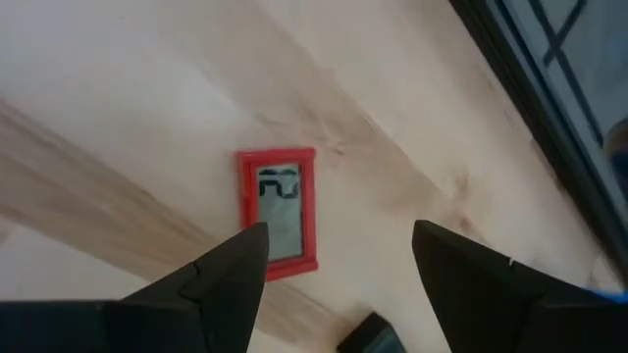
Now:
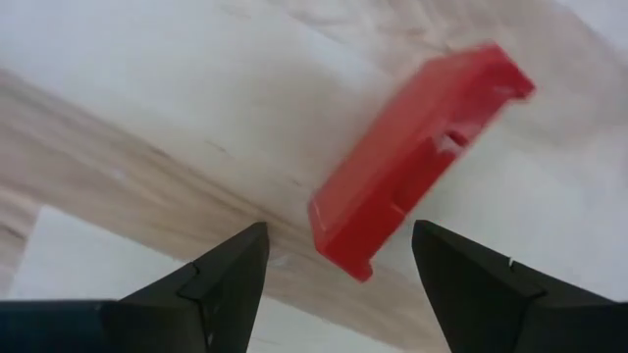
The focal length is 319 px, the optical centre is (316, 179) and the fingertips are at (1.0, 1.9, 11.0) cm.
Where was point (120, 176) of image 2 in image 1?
[107, 208]
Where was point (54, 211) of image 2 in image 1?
[29, 230]
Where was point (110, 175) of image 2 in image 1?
[98, 206]
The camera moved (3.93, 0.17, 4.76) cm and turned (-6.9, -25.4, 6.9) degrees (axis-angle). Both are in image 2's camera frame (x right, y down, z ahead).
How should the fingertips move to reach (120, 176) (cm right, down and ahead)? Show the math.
Match in image 1: (107, 208)
Lens distortion: small
Without the rotation = (107, 208) rotated by (6.9, 25.4, -6.9) degrees = (274, 181)
Parallax in x = 274 − 120 = 154 px
Pixels from centre = 274 − 316 = -42 px
Depth = (focal length × move right − pixels from centre × move ahead) / parallax = (319 × 3.93 − (-42) × 4.76) / 154 = (1253.67 − (-199.92)) / 154 = 1453.59 / 154 = 9.4 cm
Right of the camera = (x − centre x) × depth / focal length = (120 − 316) × 9.4 / 319 = -5.8 cm
Down from the camera = (y − centre y) × depth / focal length = (176 − 179) × 9.4 / 319 = -0.1 cm
Offset = (right, down, depth) − fingertips = (-5.8, -0.1, 9.4) − (1.0, 1.9, 11.0) = (-6.8, -2.0, -1.6) cm
Between the fingers? no
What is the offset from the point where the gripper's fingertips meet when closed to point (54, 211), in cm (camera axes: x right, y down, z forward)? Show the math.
Match in image 1: (29, 230)
Lens distortion: small
Without the rotation = (29, 230) rotated by (6.9, 25.4, -6.9) degrees = (227, 203)
Parallax in x = 227 − 54 = 173 px
Pixels from centre = 227 − 316 = -89 px
Depth = (focal length × move right − pixels from centre × move ahead) / parallax = (319 × 3.93 − (-89) × 4.76) / 173 = (1253.67 − (-423.64)) / 173 = 1677.31 / 173 = 9.7 cm
Right of the camera = (x − centre x) × depth / focal length = (54 − 316) × 9.7 / 319 = -8.0 cm
Down from the camera = (y − centre y) × depth / focal length = (211 − 179) × 9.7 / 319 = 1.0 cm
Offset = (right, down, depth) − fingertips = (-8.0, 1.0, 9.7) − (1.0, 1.9, 11.0) = (-9.0, -0.9, -1.3) cm
Between the fingers? no
